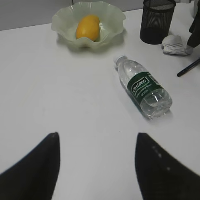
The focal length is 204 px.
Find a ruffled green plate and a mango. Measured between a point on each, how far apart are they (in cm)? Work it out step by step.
Ruffled green plate: pixel (63, 21), depth ≈ 62.5 cm
Mango: pixel (87, 28), depth ≈ 56.1 cm
Offset across the image ≈ 8.4 cm
Depth offset = 62.5 - 56.1 = 6.4 cm
Distance = √(offset across the image² + depth offset²) = √(8.4² + 6.4²) = 10.6 cm
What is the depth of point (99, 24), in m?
0.614
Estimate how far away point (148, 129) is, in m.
0.401
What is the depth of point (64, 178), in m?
0.346
